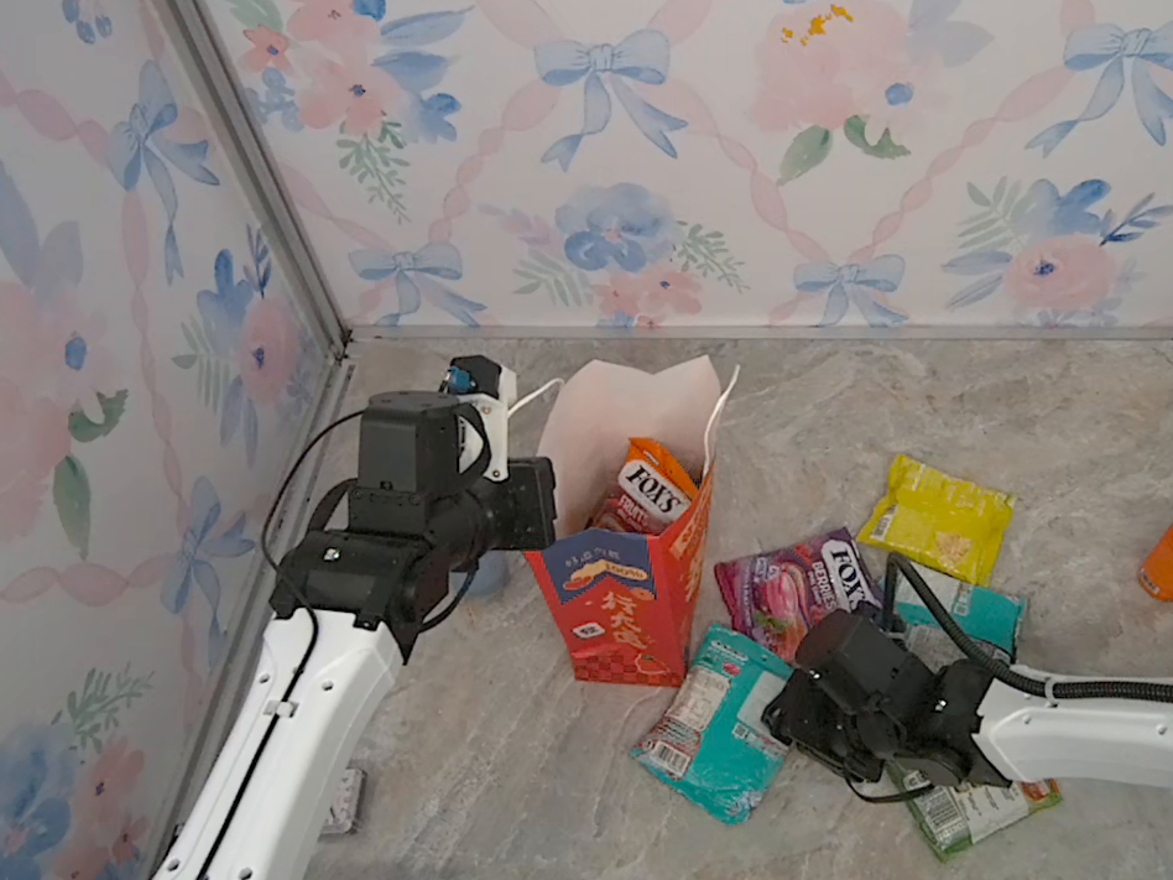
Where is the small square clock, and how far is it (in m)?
(340, 817), 0.815 m
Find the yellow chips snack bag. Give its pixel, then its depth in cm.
(927, 517), 100.9 cm
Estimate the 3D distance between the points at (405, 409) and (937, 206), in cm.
75.4
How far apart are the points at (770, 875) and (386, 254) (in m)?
0.856
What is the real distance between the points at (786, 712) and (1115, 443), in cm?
57.8
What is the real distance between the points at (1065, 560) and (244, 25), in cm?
103.0
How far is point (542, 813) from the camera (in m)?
0.848
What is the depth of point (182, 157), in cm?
93.1
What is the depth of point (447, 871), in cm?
81.4
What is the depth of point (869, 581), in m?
0.978
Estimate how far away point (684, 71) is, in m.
0.990
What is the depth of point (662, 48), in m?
0.971
